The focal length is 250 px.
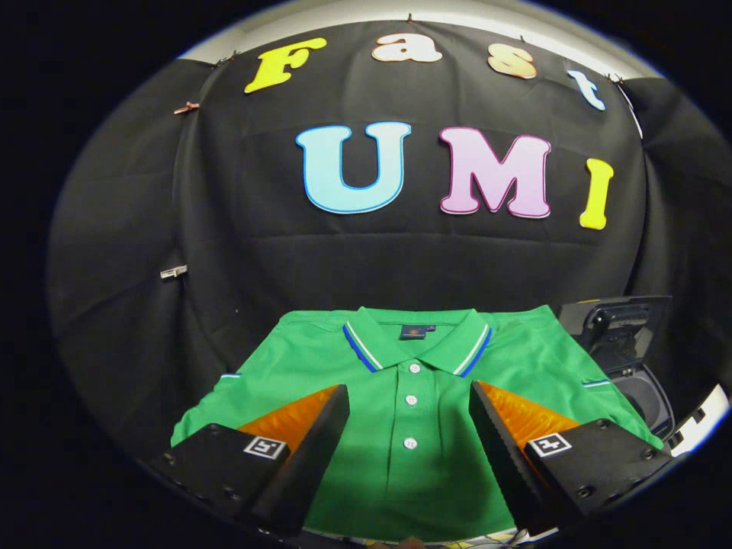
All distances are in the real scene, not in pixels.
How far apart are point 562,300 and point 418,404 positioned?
2.845ft

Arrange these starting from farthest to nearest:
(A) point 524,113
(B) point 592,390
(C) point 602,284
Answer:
(C) point 602,284 > (A) point 524,113 > (B) point 592,390

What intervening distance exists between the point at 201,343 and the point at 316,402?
0.968m

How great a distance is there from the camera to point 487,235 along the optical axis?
674mm

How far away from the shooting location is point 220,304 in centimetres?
80.6

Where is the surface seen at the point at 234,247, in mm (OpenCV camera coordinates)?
(-441, -105, 747)

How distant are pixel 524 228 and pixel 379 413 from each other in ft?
2.431

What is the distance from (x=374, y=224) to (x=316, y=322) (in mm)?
452

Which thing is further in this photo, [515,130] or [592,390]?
[515,130]

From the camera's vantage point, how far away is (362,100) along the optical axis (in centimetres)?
55.6

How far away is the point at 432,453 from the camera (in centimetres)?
11.6

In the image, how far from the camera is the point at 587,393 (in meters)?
0.117

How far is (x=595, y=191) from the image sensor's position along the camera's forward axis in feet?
1.823

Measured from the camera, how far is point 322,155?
62.4 cm

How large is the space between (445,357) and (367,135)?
2.184 ft

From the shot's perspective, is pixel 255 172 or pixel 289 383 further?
pixel 255 172

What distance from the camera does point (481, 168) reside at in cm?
60.7

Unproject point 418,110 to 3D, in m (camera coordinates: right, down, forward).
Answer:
(0.121, -0.543, 0.561)

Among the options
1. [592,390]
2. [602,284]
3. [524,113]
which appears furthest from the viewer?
[602,284]

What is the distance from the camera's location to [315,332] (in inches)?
11.33

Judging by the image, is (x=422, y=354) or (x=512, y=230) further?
(x=512, y=230)

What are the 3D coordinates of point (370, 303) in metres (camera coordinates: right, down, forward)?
(0.012, 0.105, 0.778)

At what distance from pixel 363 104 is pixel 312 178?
0.977 feet
